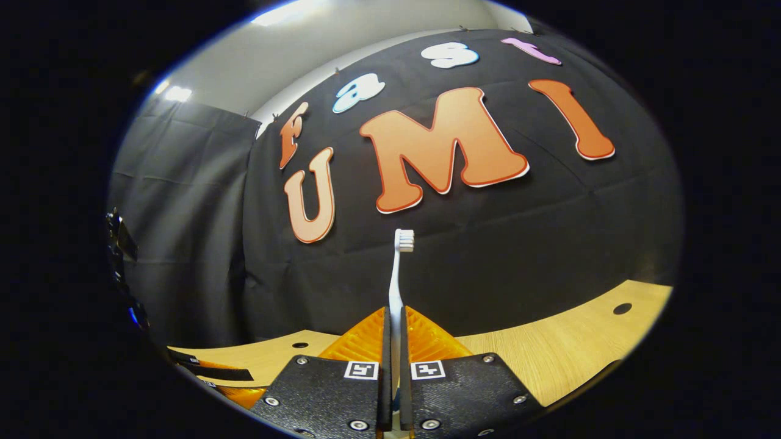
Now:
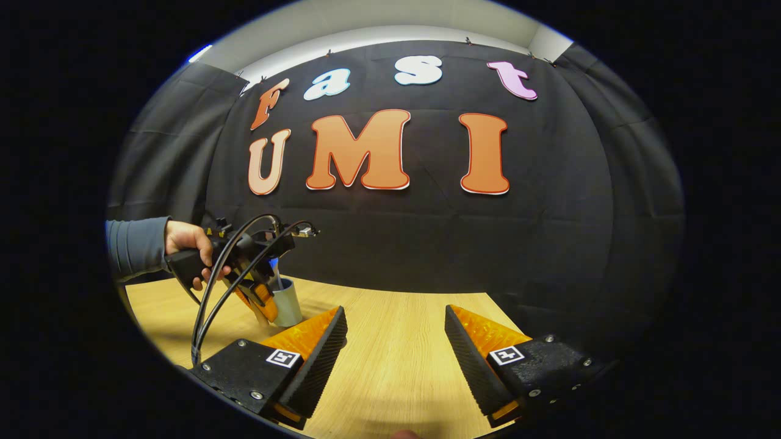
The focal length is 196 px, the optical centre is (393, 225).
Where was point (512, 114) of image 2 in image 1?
[562, 77]
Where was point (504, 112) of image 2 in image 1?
[556, 76]
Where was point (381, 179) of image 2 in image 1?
[489, 169]
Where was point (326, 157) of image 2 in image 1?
[396, 163]
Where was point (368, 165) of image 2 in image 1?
[464, 156]
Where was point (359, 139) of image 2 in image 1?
[435, 128]
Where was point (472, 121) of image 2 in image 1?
[543, 87]
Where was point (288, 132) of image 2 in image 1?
[329, 150]
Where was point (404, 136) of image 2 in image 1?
[489, 112]
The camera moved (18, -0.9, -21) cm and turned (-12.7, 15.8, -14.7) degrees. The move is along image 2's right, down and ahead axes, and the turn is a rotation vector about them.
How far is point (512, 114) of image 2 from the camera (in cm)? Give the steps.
In image 1: (562, 77)
Lens distortion: too large to triangulate
Depth by eye ≈ 46.6 cm
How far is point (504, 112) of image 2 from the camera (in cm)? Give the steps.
In image 1: (556, 76)
Lens distortion: too large to triangulate
Depth by eye ≈ 47.1 cm
